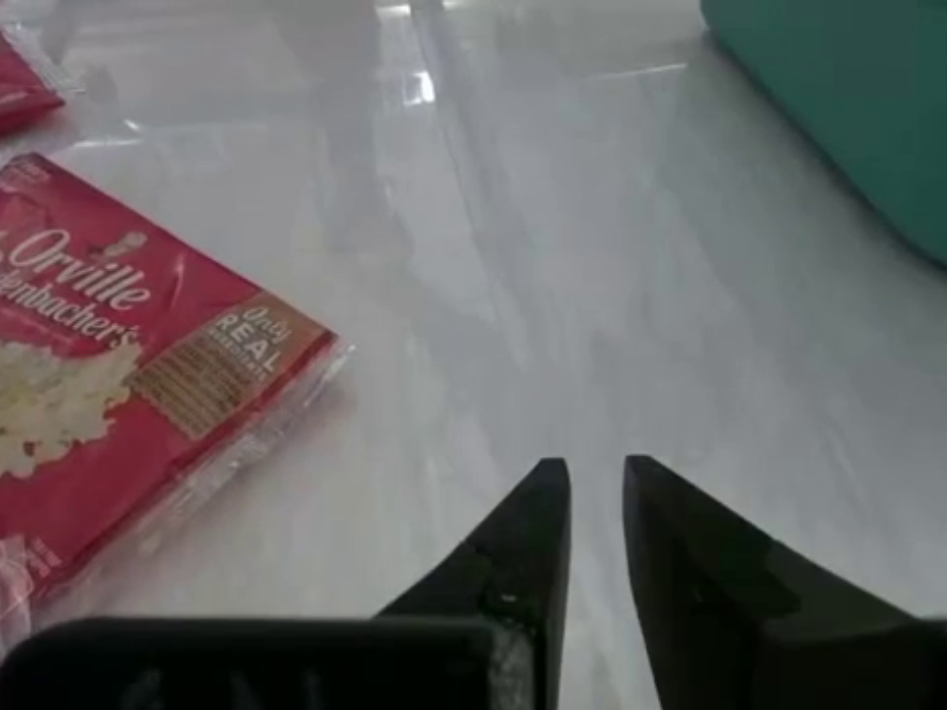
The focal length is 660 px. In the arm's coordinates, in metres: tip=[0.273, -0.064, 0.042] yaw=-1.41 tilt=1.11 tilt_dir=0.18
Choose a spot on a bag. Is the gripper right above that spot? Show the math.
Bag: pixel (59, 409)
Going straight down, the gripper lands at: (584, 601)
Gap right in the image ≈ -0.130 m
Gap up in the image ≈ 0.043 m
Image right, in the arm's axes = (cos(yaw), sin(yaw)) = (cos(-1.41), sin(-1.41)) = (0.160, -0.987)
Image up, in the arm's axes = (-sin(yaw), cos(yaw)) = (0.987, 0.160)
Move = gap right × image right + gap up × image up = -0.130 × (0.160, -0.987) + 0.043 × (0.987, 0.160) = (0.022, 0.135) m
Goal = tip + move = (0.273, -0.064) + (0.022, 0.135) = (0.295, 0.071) m
Length of the move = √(0.022² + 0.135²) = 0.137 m
Lined up (within 0.02 m)? 0.137 ≥ 0.02, so no
